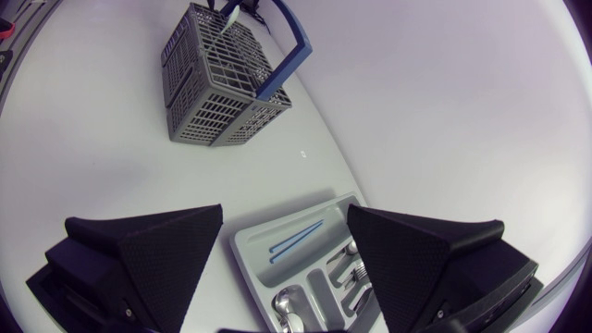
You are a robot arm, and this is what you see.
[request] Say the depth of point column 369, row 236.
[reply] 8 cm
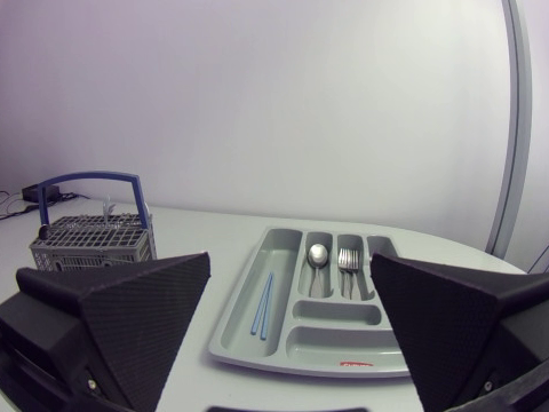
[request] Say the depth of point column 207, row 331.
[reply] 34 cm
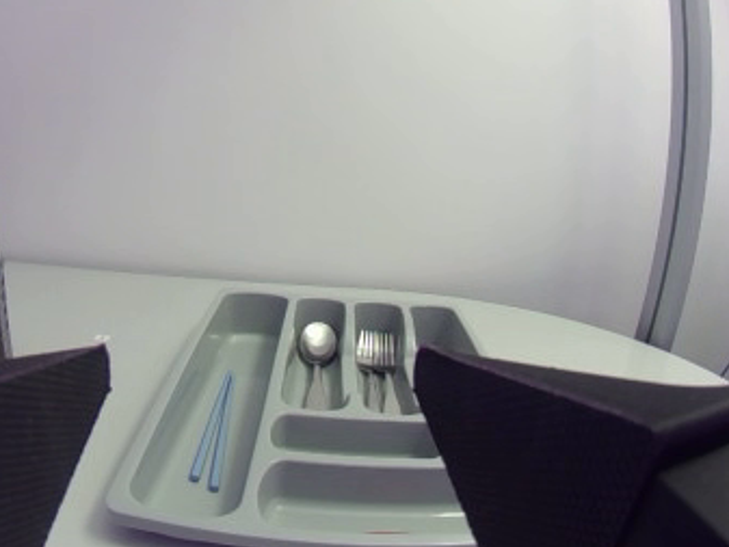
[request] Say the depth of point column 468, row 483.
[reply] 8 cm
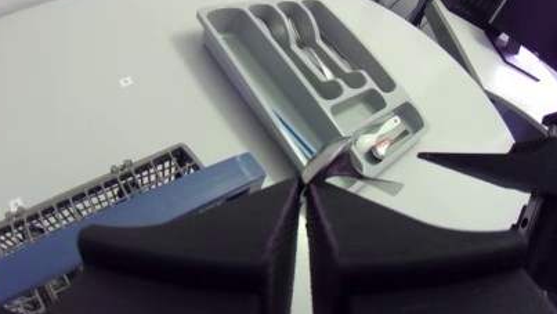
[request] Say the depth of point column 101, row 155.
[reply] 34 cm
